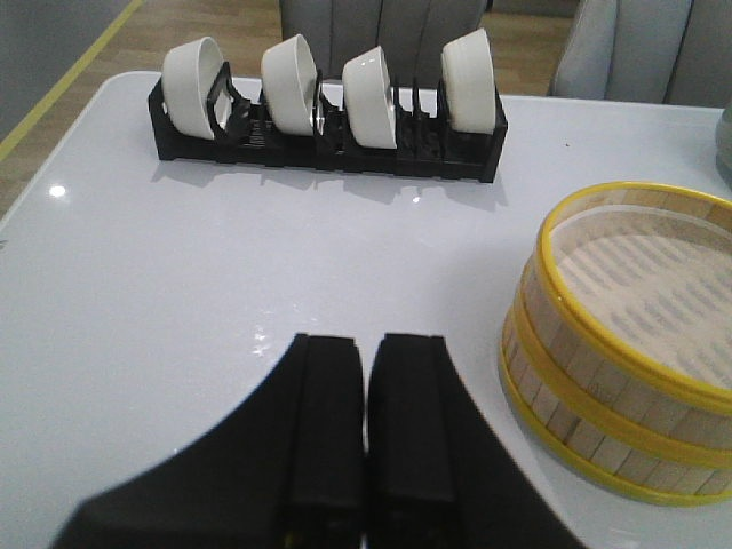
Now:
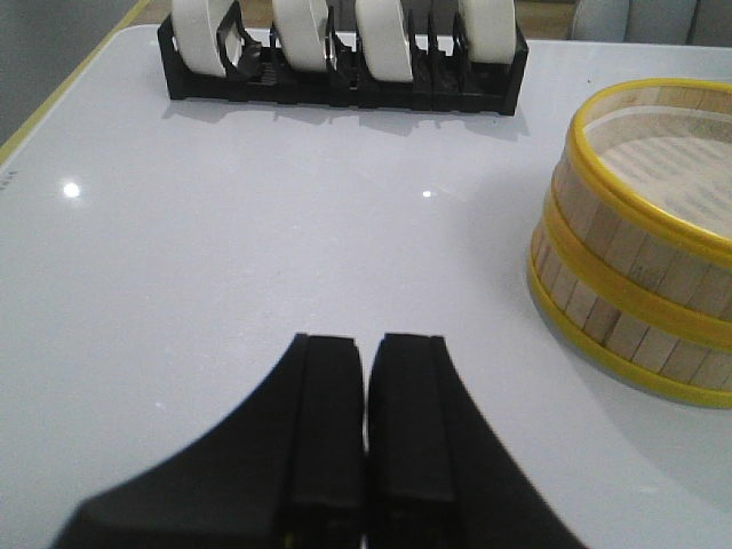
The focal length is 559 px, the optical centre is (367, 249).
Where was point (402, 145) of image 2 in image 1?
[384, 214]
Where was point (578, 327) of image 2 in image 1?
[542, 424]
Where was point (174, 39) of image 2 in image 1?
[164, 104]
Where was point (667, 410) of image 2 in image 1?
[621, 509]
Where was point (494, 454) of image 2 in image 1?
on the gripper
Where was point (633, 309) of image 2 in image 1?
[591, 418]
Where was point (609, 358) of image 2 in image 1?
[569, 456]
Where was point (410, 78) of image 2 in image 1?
[393, 145]
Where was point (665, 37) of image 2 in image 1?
[643, 90]
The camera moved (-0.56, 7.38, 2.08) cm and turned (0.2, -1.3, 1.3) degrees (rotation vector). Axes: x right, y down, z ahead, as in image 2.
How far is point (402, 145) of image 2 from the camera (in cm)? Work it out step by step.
Same point in image 1: (384, 214)
Lens distortion: small
Corrected for the turn = (384, 214) rotated by (-0.2, 1.3, -1.3) degrees = (396, 215)
Shift in y = 215 - 145 = 70 px
Pixels from centre = 215 - 249 = -34 px
Depth = (focal length * move down - pixels from centre * move ahead) / shift = (559 * 7.38 - (-34) * 2.08) / 70 = (4125.42 - (-70.72)) / 70 = 4196.14 / 70 = 59.9 cm
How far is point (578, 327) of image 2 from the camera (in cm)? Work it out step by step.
Same point in image 1: (542, 424)
Lens distortion: small
Corrected for the turn = (542, 424) rotated by (-0.2, 1.3, -1.3) degrees = (560, 423)
Shift in y = 423 - 327 = 96 px
Pixels from centre = 423 - 249 = 174 px
Depth = (focal length * move down - pixels from centre * move ahead) / shift = (559 * 7.38 - 174 * 2.08) / 96 = (4125.42 - 361.92) / 96 = 3763.5 / 96 = 39.2 cm
